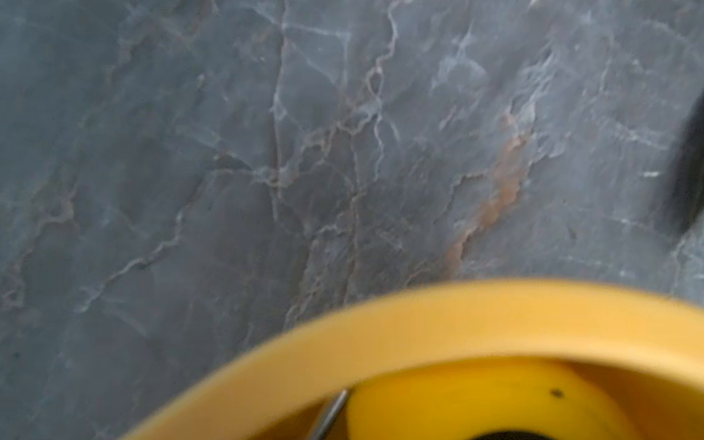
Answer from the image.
Q: Work out how far the spot at pixel (0, 294) is from the camera's viewpoint. Answer in inches. Round it.
A: 5
Q: Is the spot at pixel (603, 41) nearer the camera than the spot at pixel (92, 344), or is it the reverse?
A: spot at pixel (603, 41)
Q: Guess how far the spot at pixel (86, 146) is from the lens. Answer in inches. Round it.
A: 4
